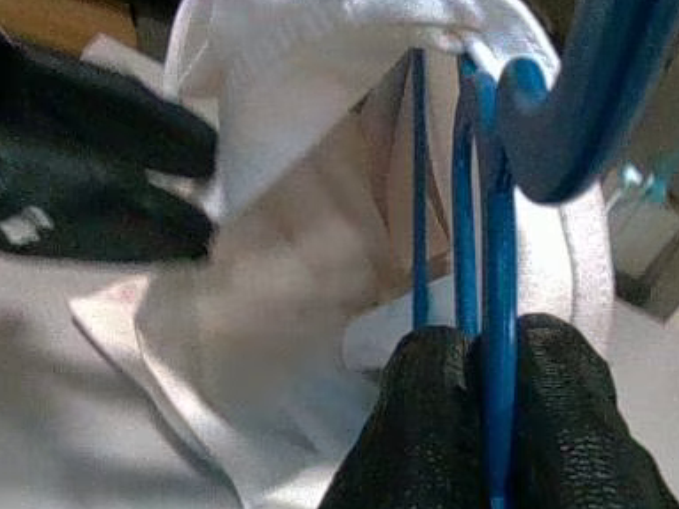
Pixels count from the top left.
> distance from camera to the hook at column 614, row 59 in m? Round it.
0.05m.
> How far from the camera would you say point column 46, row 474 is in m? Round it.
0.23m.
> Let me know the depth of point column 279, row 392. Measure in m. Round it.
0.27m.
